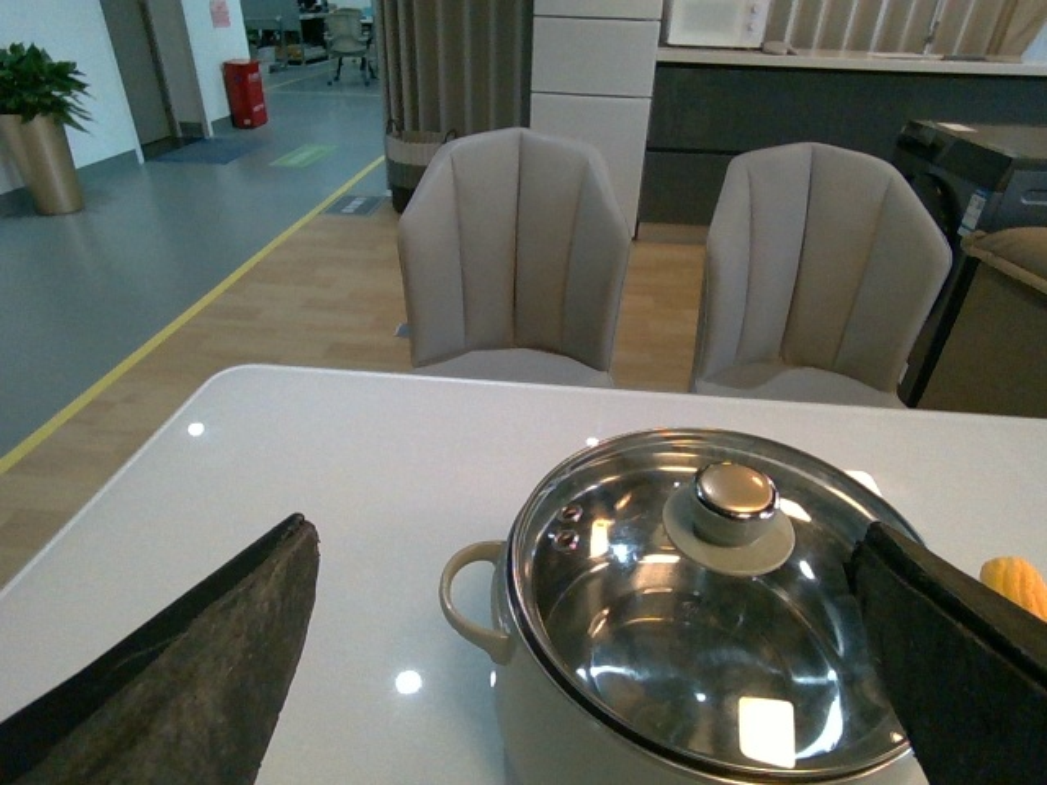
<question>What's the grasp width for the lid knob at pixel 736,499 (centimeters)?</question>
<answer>about 5.8 cm</answer>
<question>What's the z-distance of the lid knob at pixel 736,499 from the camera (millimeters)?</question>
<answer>about 325 mm</answer>
